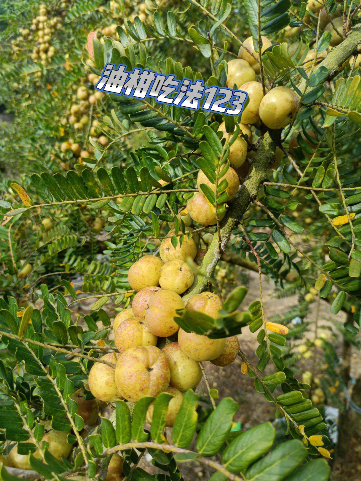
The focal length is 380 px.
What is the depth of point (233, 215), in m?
0.206
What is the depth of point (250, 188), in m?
0.206
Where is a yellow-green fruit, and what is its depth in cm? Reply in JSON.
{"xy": [142, 372], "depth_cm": 16.3}
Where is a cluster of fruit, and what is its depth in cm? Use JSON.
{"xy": [157, 325], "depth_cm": 17.9}
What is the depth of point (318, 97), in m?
0.192
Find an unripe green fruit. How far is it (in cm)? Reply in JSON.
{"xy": [278, 108], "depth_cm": 18.8}
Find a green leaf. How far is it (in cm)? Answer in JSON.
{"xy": [185, 421], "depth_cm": 13.7}
